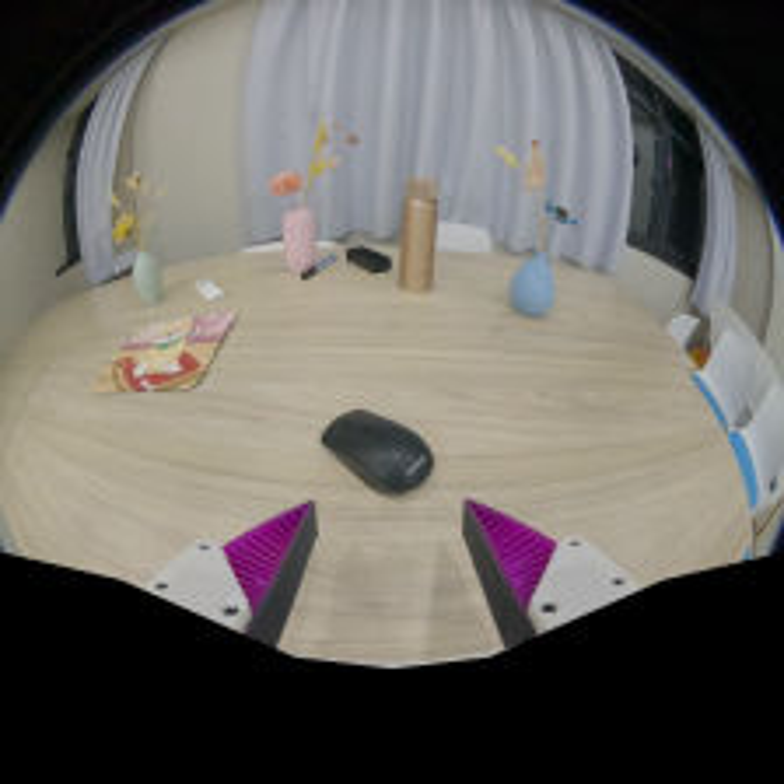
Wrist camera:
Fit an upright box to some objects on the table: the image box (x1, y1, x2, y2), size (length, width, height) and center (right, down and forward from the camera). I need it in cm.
black computer mouse: [322, 410, 434, 494], [10.0, 5.5, 3.0], [-1.5, 5.5, 27.2] cm

